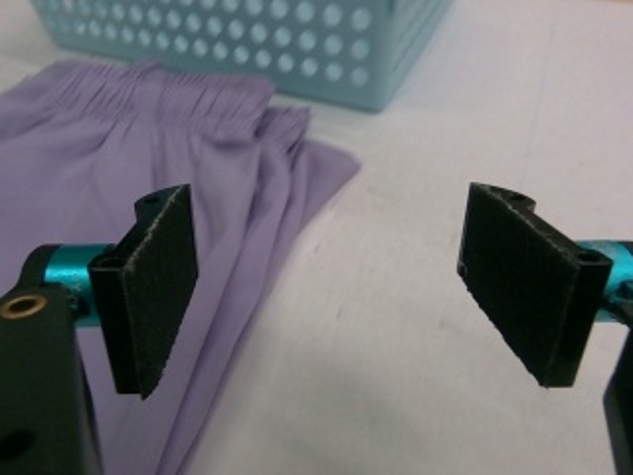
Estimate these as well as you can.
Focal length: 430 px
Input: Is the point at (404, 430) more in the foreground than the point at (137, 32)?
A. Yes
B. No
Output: A
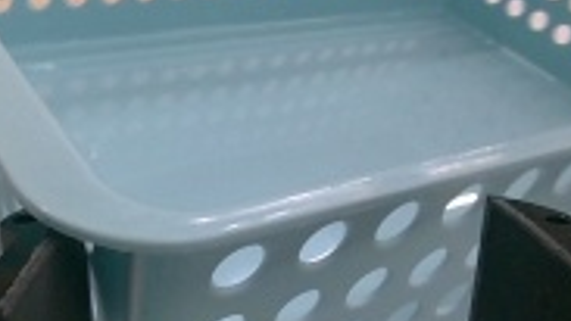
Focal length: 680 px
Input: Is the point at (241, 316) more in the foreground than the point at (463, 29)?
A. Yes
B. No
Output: A
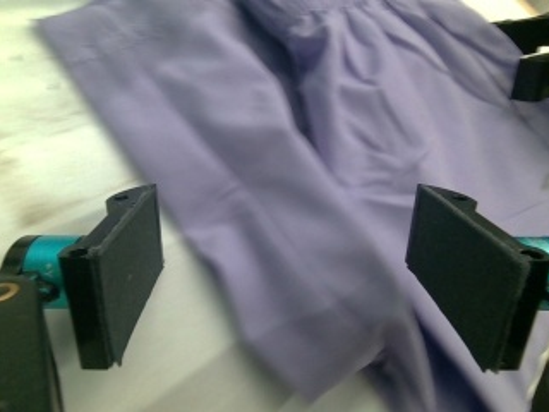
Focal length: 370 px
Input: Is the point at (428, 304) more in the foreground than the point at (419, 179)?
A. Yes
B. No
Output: A
